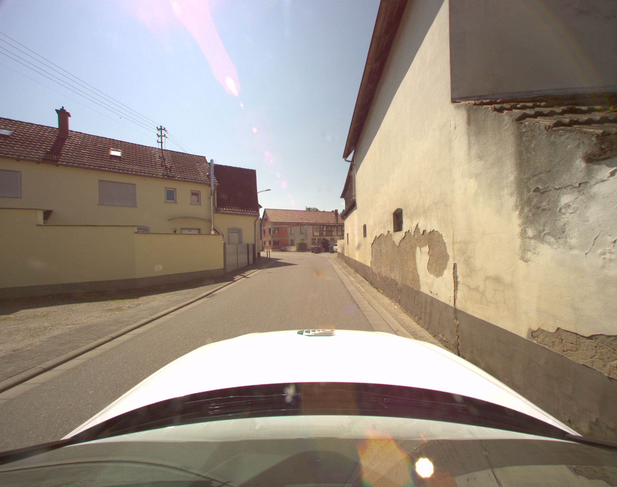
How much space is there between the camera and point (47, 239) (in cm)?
766

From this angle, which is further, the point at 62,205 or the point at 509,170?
the point at 62,205

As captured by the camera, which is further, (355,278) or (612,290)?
(355,278)

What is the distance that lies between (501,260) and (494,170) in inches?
33.1

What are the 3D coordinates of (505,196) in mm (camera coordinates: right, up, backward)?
(1738, 408, -2082)

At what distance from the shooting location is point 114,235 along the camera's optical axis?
8360mm

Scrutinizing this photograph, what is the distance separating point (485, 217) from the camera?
2324 mm

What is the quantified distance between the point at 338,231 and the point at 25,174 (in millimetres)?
46931

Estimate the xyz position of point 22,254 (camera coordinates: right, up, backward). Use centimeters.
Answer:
(-930, -39, -740)

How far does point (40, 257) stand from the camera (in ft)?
24.9

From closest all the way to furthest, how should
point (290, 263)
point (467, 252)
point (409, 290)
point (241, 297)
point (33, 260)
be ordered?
point (467, 252) < point (409, 290) < point (241, 297) < point (33, 260) < point (290, 263)

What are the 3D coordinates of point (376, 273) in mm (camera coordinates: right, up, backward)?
(1956, -942, -7046)

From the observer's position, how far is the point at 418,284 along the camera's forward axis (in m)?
3.94

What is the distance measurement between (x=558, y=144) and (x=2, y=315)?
1044 centimetres

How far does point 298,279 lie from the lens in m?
9.78

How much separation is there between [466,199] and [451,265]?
2.72 feet

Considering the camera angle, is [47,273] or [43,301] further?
[47,273]

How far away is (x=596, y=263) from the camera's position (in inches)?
56.6

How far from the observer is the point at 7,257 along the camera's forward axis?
7.28 meters

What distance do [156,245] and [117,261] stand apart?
131 cm

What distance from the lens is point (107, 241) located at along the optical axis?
8.27 meters

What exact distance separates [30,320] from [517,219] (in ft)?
29.4

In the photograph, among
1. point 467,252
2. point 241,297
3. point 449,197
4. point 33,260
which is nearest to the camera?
point 467,252
